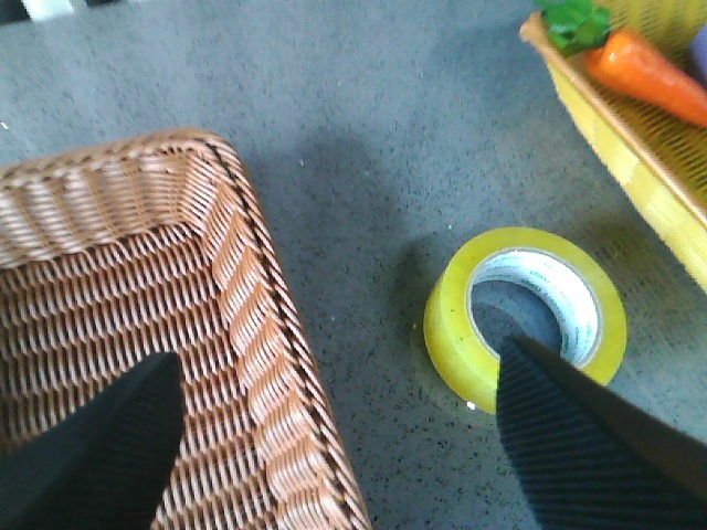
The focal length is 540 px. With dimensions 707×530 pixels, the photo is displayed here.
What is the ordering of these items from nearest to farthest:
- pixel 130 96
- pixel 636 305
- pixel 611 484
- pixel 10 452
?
pixel 611 484 → pixel 10 452 → pixel 636 305 → pixel 130 96

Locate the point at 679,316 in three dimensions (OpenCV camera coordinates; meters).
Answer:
(0.227, 0.053, 0.380)

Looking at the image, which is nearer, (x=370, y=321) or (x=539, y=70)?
(x=370, y=321)

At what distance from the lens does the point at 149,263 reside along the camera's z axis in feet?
1.161

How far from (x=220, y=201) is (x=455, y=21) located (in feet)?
0.987

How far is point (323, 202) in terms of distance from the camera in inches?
15.87

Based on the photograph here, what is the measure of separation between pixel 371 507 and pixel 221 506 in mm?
84

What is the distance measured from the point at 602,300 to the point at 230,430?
0.232 m

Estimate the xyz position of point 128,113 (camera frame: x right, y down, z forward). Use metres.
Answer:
(-0.177, -0.100, 0.427)

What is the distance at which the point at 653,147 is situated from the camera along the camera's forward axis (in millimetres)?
428

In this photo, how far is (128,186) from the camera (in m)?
0.342

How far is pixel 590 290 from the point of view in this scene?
12.98 inches

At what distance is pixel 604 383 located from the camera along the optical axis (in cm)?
29.8

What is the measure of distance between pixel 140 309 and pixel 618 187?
36.2 cm

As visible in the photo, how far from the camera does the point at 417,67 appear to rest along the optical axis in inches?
18.65

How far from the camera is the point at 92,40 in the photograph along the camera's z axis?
460mm

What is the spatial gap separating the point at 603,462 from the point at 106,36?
19.77 inches

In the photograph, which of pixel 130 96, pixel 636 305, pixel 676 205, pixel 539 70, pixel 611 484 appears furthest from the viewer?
pixel 539 70

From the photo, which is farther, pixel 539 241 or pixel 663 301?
pixel 663 301

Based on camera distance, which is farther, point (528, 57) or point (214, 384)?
point (528, 57)

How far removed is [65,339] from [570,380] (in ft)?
1.052

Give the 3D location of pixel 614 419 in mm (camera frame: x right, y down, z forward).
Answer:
(37, 25, 77)

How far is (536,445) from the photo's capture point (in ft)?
0.306
